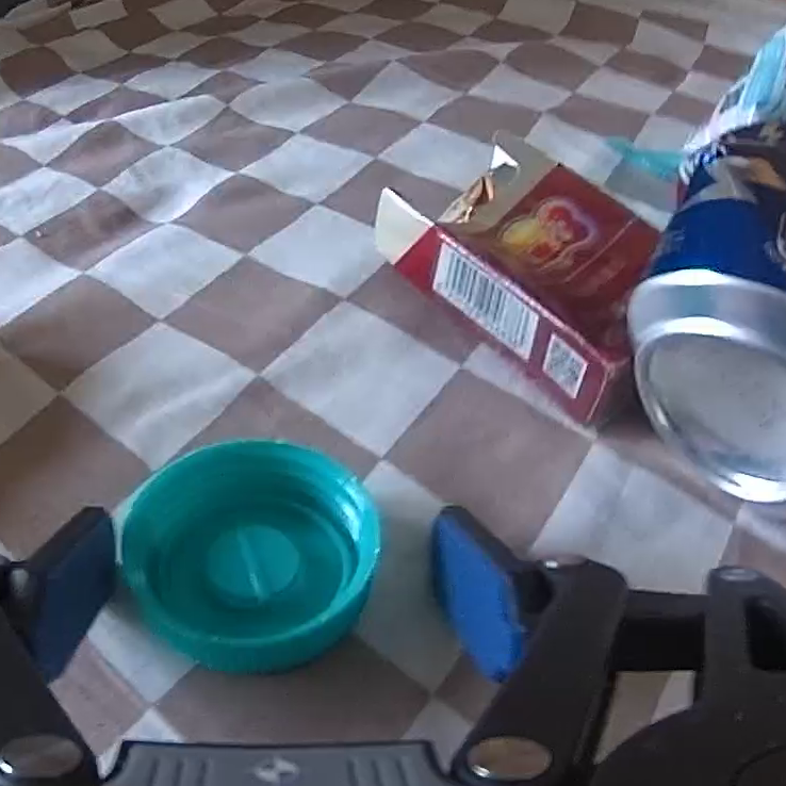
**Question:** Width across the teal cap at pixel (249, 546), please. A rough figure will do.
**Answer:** 5 centimeters.

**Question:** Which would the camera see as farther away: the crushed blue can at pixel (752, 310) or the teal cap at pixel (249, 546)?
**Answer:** The teal cap.

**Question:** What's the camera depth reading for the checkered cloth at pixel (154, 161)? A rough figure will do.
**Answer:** 31 centimeters.

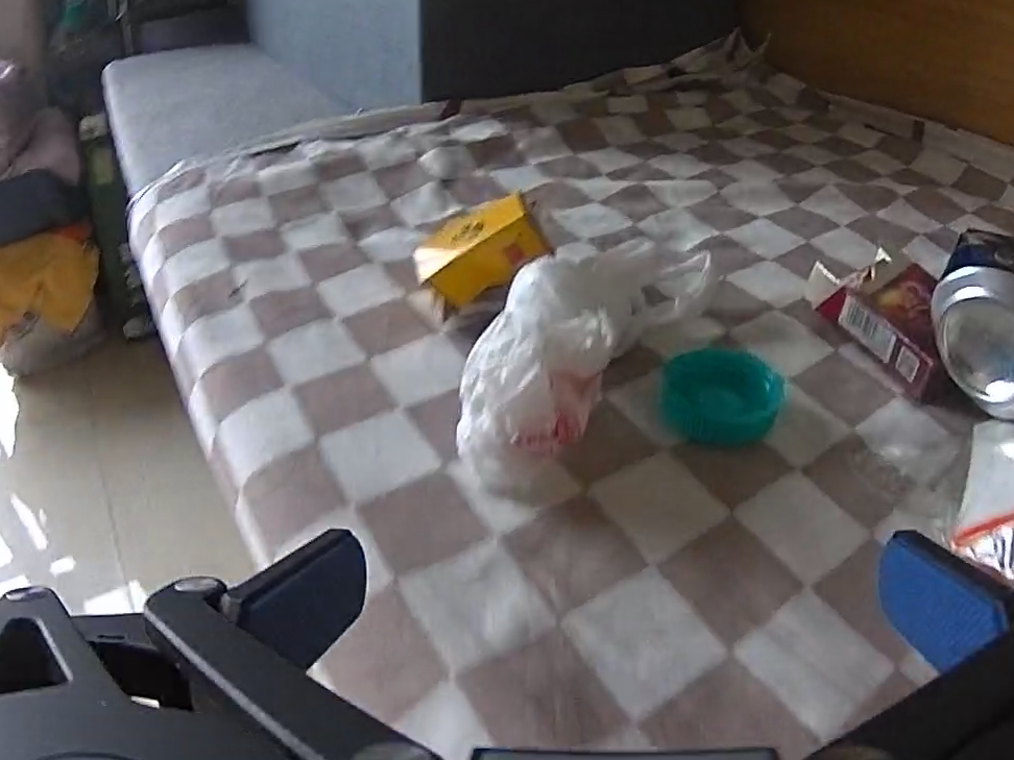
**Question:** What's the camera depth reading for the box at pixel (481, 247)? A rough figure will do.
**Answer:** 32 centimeters.

